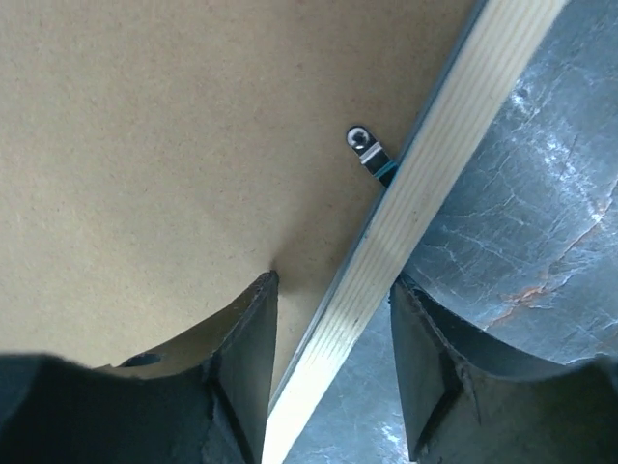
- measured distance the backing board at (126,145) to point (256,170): 2.0 inches.
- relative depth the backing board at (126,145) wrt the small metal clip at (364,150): 1.0 inches.
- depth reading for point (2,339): 9.3 inches.
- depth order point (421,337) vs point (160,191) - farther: Point (160,191).
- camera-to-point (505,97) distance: 4.3 inches.
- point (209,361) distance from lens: 2.9 inches.
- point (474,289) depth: 5.6 inches.
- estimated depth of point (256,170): 5.8 inches.
